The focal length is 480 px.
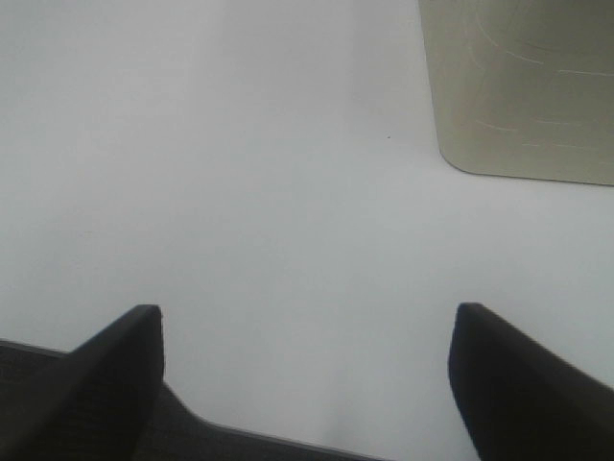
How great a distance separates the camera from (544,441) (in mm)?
80

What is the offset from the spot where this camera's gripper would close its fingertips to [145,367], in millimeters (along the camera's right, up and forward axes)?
(-36, -2, -15)

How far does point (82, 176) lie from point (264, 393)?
0.231 meters

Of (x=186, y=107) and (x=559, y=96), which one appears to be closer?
(x=559, y=96)

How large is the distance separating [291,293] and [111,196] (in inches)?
6.56

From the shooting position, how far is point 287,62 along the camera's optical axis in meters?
0.491

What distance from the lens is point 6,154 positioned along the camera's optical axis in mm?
404

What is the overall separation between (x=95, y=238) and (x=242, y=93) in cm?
19.2

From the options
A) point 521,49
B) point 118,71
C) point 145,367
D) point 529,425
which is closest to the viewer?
point 529,425

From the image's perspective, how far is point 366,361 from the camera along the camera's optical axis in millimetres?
326

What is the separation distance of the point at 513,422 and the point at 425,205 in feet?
1.049

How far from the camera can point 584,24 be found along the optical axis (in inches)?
11.36

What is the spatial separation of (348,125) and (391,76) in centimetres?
8.5

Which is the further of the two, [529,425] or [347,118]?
[347,118]

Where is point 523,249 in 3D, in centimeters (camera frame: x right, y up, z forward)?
(17.1, -2.8, 38.2)

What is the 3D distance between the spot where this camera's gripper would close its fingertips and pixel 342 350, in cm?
21.9

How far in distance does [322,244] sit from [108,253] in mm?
161

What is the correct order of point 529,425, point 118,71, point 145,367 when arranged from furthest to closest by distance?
point 118,71, point 145,367, point 529,425

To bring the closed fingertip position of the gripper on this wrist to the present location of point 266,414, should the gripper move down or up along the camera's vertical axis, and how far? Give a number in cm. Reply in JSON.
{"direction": "down", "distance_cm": 9.5}

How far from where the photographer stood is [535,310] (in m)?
0.353

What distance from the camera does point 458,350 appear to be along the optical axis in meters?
0.117

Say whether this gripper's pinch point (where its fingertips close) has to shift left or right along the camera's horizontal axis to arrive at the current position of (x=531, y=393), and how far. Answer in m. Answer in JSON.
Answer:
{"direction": "right", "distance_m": 0.039}

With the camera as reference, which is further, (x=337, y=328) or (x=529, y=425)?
(x=337, y=328)

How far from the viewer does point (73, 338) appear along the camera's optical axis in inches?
12.76

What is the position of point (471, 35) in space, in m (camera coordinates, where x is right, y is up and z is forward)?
(0.118, 0.129, 0.348)

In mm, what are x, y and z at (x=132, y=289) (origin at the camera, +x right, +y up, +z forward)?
(-125, -54, 345)

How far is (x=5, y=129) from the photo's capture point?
41.9cm
